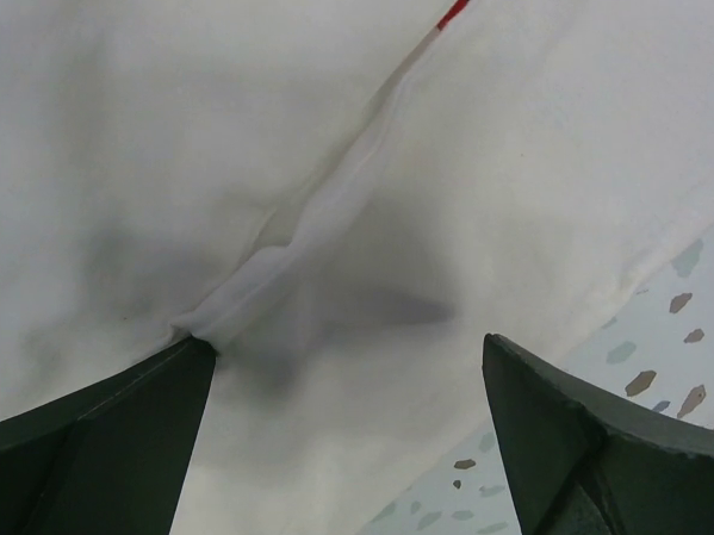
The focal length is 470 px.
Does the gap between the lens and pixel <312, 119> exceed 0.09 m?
Yes
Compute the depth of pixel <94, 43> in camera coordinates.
I'd estimate 0.110 m.
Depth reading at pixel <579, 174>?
0.150 m, roughly.
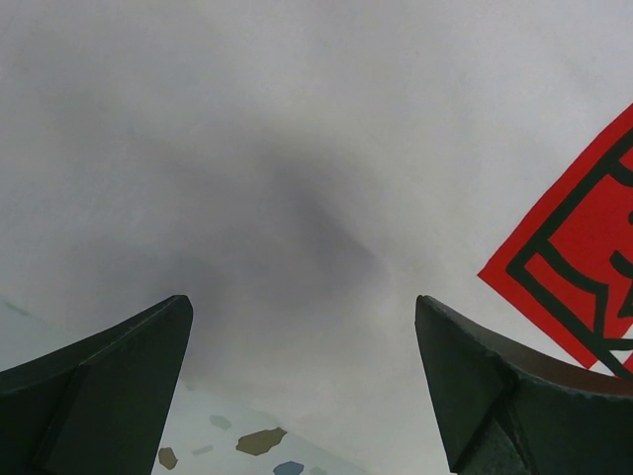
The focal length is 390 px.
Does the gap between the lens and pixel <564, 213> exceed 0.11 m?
Yes
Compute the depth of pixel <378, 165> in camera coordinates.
I'd estimate 0.159 m.
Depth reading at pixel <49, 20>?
0.125 m, roughly.
